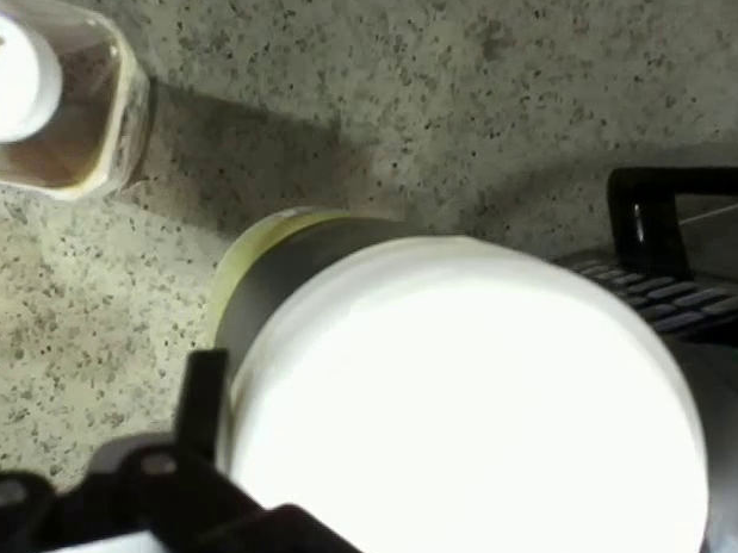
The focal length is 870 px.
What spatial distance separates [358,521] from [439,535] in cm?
1.5

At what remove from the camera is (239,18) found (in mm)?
426

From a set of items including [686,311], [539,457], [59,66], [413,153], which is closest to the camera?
[539,457]

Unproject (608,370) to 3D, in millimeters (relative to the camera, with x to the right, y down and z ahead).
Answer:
(42, 17, 160)

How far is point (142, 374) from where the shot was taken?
433 millimetres

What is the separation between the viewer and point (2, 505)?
0.10 m

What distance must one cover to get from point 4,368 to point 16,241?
64mm

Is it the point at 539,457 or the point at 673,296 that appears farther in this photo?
the point at 673,296

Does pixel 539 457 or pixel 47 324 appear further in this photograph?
pixel 47 324

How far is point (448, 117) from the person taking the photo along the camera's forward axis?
0.45 m

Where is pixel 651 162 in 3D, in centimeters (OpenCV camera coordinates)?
(11.6, -4.7, 37.5)

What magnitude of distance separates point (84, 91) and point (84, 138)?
0.047 ft

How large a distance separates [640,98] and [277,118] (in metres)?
0.19

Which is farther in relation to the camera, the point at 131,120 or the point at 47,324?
the point at 47,324

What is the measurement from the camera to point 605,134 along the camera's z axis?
1.540 ft

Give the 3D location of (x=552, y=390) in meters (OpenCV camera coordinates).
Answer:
(0.033, 0.021, 0.159)

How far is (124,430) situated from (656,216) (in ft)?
0.90

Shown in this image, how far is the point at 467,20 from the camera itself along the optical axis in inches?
17.67

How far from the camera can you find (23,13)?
24.8 cm

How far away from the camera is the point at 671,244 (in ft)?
1.28

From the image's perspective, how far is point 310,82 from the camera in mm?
436

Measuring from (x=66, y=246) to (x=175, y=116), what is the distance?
0.08 metres

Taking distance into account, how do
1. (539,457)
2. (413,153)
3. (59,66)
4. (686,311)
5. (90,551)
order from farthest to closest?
1. (413,153)
2. (686,311)
3. (59,66)
4. (539,457)
5. (90,551)
